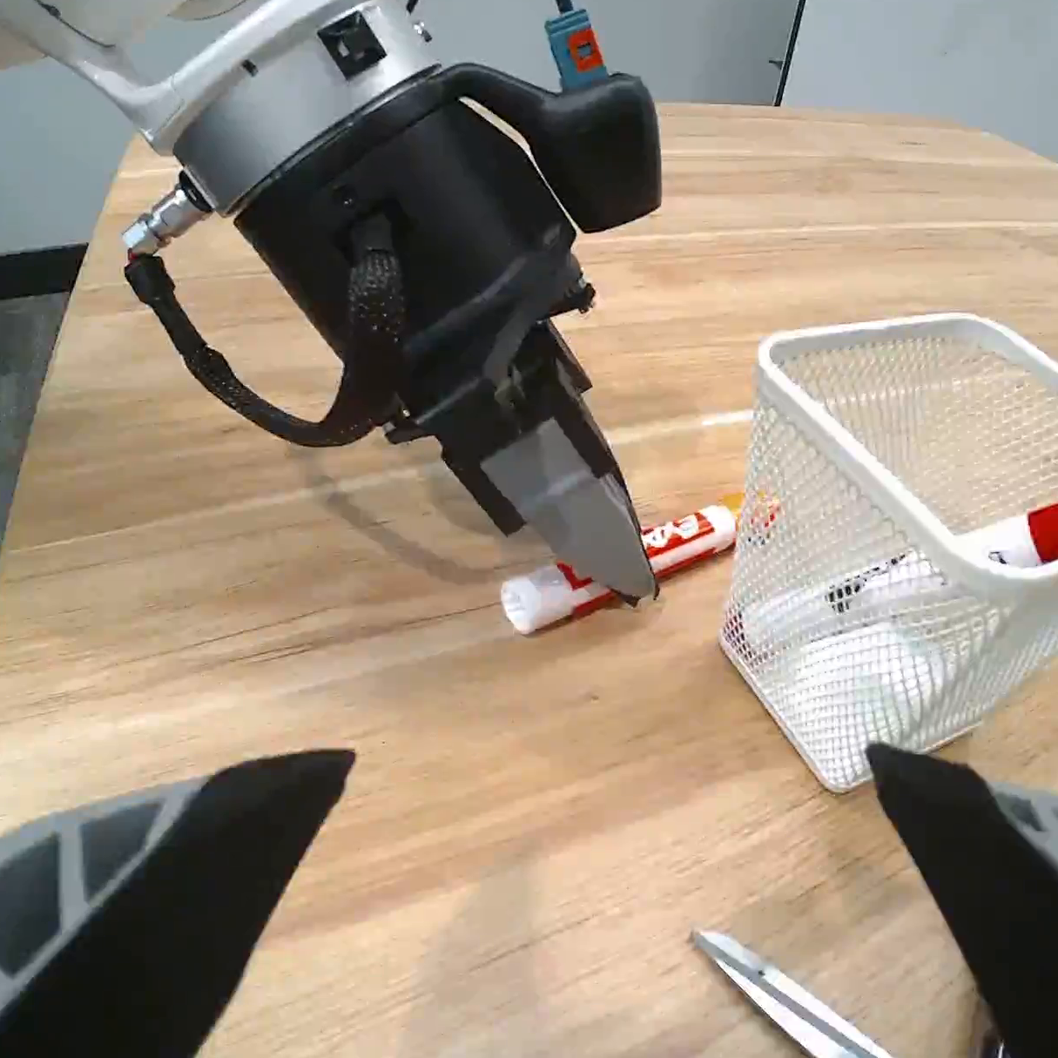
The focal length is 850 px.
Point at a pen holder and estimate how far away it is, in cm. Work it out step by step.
Position in the image: (901, 435)
Endpoints: (731, 659), (1056, 363)
Size in pixels = sqrt((1056 - 731)^2 + (659 - 363)^2) = 440 px
Real size ≈ 13.3 cm
Depth = focal length * real size / size in pixels = 850 * 13.3 / 440 = 25.7 cm
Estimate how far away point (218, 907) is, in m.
0.09
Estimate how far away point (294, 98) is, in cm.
19.2
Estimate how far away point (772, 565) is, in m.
0.24
